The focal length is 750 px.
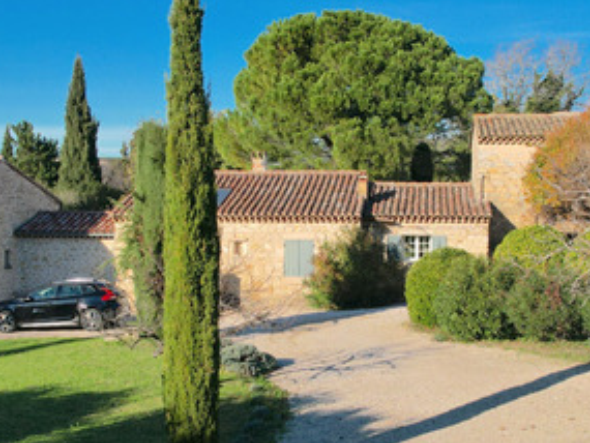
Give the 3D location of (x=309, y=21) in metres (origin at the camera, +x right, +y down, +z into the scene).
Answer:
(0.67, -8.60, 33.52)

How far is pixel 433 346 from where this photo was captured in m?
16.0

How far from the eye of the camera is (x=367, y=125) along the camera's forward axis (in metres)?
31.9

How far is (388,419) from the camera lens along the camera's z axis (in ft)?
34.4

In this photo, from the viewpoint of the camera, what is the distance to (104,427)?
1053 cm

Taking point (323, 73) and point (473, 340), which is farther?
point (323, 73)

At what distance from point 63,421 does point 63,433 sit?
2.41 ft

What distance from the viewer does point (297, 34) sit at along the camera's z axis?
3359 centimetres

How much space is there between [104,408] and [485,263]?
9361 millimetres

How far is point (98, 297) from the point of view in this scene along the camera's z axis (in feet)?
71.0

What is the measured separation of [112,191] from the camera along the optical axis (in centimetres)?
3574

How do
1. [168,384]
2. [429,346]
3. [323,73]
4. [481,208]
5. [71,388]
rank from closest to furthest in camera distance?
[168,384], [71,388], [429,346], [481,208], [323,73]

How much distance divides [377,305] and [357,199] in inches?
140

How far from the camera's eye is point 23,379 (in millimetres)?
14200

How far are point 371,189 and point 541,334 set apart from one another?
12.0m

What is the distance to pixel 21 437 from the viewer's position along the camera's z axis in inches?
397

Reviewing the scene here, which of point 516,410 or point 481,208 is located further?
point 481,208

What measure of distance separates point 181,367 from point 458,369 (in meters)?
7.34

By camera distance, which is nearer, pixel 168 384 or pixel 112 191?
pixel 168 384

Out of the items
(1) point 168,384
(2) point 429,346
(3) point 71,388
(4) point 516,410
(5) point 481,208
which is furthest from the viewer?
(5) point 481,208

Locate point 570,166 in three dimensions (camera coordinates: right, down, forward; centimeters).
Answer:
(690, -135, 1880)

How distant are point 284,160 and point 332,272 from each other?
12088 millimetres

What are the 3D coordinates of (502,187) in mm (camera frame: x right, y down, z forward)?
(7413, -1184, 26839)
